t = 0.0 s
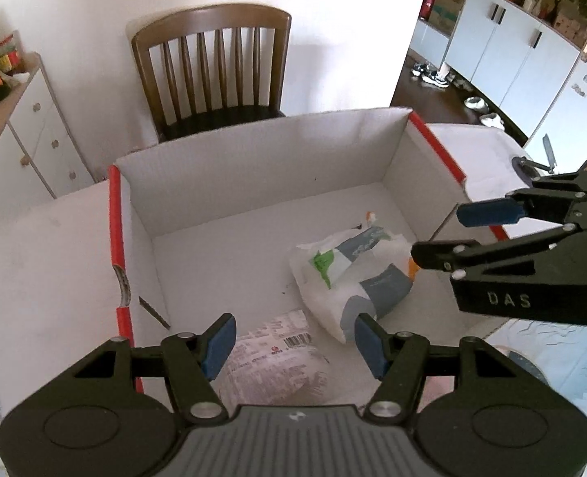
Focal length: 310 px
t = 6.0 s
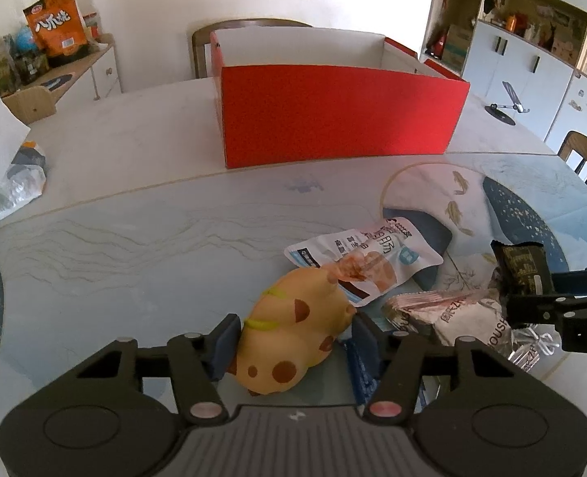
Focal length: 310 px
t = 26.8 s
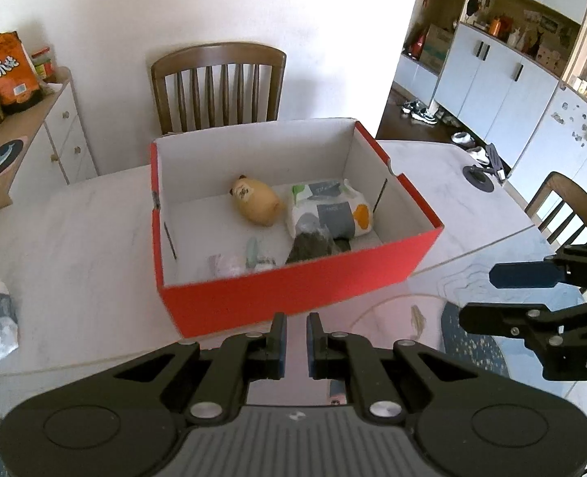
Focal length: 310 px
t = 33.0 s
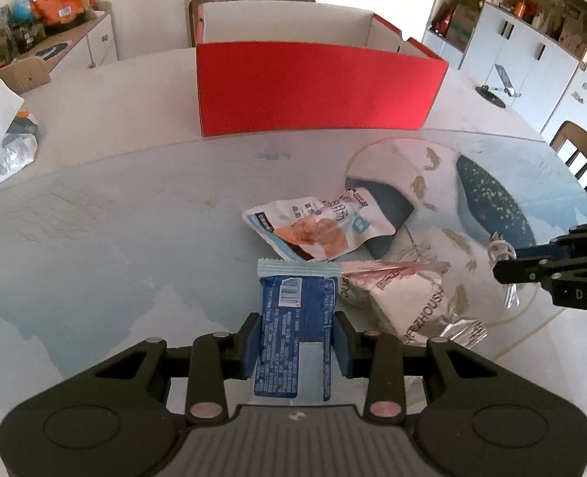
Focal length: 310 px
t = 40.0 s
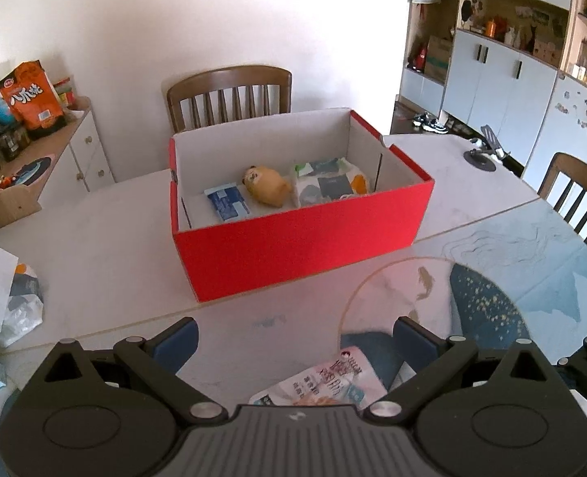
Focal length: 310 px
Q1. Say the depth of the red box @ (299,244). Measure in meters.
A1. 0.307 metres

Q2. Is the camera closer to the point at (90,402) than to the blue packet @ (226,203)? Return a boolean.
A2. true

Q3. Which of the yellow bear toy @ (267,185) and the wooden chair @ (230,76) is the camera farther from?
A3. the wooden chair

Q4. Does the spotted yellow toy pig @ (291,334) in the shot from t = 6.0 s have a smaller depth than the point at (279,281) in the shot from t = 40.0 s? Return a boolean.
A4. true

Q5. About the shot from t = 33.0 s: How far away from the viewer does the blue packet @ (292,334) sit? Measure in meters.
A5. 0.143 metres

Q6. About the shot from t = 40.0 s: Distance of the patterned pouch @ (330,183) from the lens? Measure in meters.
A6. 0.411 metres

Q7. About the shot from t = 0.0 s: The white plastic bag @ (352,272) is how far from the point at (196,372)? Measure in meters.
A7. 0.184 metres

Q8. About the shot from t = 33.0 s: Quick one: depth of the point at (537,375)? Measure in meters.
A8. 0.188 metres

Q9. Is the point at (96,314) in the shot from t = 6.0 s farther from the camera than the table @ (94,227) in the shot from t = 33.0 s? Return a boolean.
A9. false

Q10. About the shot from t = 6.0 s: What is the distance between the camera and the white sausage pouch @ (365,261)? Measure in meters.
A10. 0.212 metres

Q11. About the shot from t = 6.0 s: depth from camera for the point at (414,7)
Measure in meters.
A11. 0.978 metres

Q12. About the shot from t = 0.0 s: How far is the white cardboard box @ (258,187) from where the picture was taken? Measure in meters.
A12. 0.290 metres

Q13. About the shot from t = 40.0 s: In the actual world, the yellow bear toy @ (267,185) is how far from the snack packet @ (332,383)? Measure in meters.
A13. 0.268 metres

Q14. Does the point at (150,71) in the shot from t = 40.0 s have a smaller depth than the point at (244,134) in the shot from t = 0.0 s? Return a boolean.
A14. false

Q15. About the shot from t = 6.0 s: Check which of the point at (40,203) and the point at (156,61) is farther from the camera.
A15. the point at (156,61)

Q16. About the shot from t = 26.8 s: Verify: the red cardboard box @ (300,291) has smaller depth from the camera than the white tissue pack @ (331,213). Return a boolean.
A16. true

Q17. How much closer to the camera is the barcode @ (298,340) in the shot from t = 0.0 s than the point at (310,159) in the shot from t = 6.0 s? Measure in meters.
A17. 0.103 metres

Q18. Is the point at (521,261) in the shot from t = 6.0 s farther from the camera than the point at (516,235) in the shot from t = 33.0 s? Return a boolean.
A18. false

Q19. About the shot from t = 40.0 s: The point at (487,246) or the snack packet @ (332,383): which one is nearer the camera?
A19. the snack packet @ (332,383)

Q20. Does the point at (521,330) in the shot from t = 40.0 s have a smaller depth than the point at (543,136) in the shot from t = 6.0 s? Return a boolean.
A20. true

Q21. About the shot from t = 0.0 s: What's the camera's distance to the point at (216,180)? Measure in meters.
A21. 0.262 metres

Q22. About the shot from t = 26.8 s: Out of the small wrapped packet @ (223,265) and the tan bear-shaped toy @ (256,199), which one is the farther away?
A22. the tan bear-shaped toy

